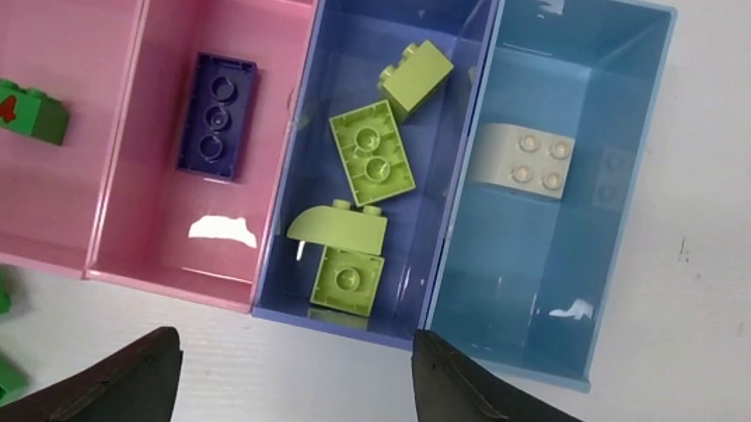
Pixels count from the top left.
**If someone wants to set a spoon beside the green lego at (9, 107) on the side opposite the gripper, which side, left or right, in the camera's view should they use?
1. right 2. left**
2.

**Which of the green lego at (9, 107) or the dark purple-blue lego at (226, 80) would come nearer the other if slid rightward in the camera's view?
1. the dark purple-blue lego 2. the green lego**
2.

